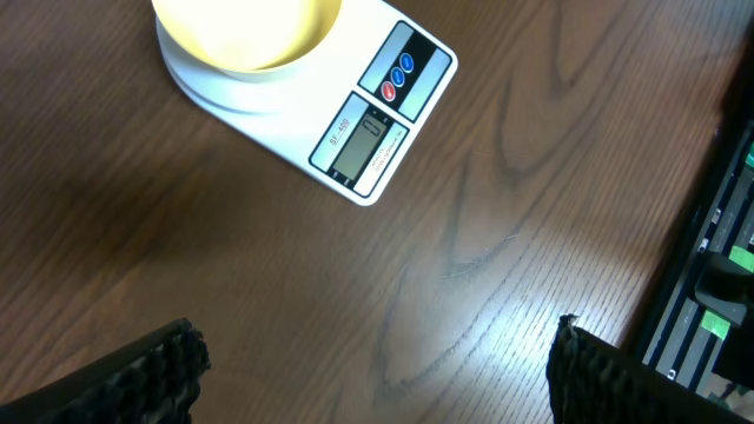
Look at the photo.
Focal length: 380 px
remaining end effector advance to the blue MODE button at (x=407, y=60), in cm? 26.2 centimeters
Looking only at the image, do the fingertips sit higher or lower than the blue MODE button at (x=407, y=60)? lower
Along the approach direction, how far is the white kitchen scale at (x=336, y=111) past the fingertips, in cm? 23.1 centimeters
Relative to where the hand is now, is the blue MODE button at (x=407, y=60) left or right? right
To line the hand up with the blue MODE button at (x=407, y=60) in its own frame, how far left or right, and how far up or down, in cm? 2.3 centimeters right, then 4.6 centimeters up
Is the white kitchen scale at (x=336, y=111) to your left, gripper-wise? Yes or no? yes
